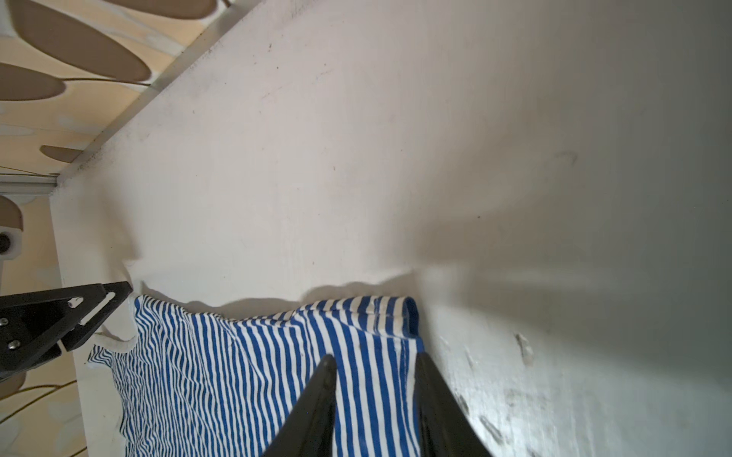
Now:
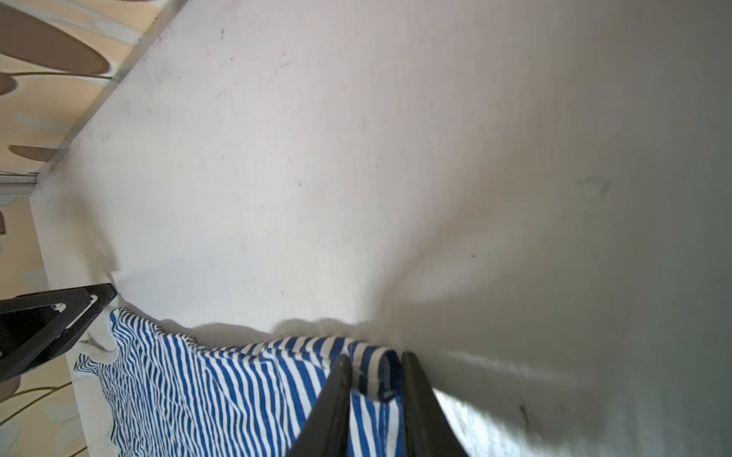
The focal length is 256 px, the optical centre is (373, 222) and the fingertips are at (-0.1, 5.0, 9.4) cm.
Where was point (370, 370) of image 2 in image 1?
[394, 314]
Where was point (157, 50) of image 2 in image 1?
[206, 61]
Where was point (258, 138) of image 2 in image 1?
[297, 132]
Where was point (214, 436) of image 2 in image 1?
[236, 408]
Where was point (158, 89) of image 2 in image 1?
[204, 93]
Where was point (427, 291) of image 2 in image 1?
[442, 248]
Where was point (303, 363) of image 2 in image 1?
[332, 321]
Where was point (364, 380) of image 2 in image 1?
[389, 322]
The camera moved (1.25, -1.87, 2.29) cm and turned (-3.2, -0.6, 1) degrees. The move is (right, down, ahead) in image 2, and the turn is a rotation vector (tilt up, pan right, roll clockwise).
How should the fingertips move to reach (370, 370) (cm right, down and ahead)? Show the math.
Match in image 1: (394, 314)
Lens distortion: small
With the camera's turn undone = (394, 314) rotated by (3.2, 0.6, -1) degrees = (398, 298)
Parallax in y = 298 − 370 = -72 px
Pixels from centre = 298 − 222 = 76 px
Depth = (focal length × move down − pixels from centre × move ahead) ÷ parallax = (256 × (-1.87) − 76 × 2.29) ÷ (-72) = (-478.72 − 174.04) ÷ (-72) = -652.76 ÷ (-72) = 9.1 cm
Right of the camera ≈ -0.1 cm
Down from the camera ≈ 4.9 cm
From the fingertips = (right, down, depth) − fingertips = (-0.1, 4.9, 9.1) − (-0.1, 5.0, 9.4) = (0.0, -0.1, -0.3) cm
If I closed now, would that point be between the fingertips? yes
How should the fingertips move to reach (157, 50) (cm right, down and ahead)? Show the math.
Match in image 1: (206, 61)
Lens distortion: small
With the camera's turn undone = (206, 61) rotated by (3.2, 0.6, -1) degrees = (201, 45)
Parallax in x = 201 − 157 = 44 px
Pixels from centre = 201 − 373 = -172 px
Depth = (focal length × move right − pixels from centre × move ahead) ÷ parallax = (256 × 1.25 − (-172) × 2.29) ÷ 44 = (320 − (-393.88)) ÷ 44 = 713.88 ÷ 44 = 16.2 cm
Right of the camera ≈ -13.7 cm
Down from the camera ≈ -10.2 cm
From the fingertips = (right, down, depth) − fingertips = (-13.7, -10.2, 16.2) − (-0.1, 5.0, 9.4) = (-13.6, -15.2, 6.8) cm
If I closed now, would that point be between the fingertips? no
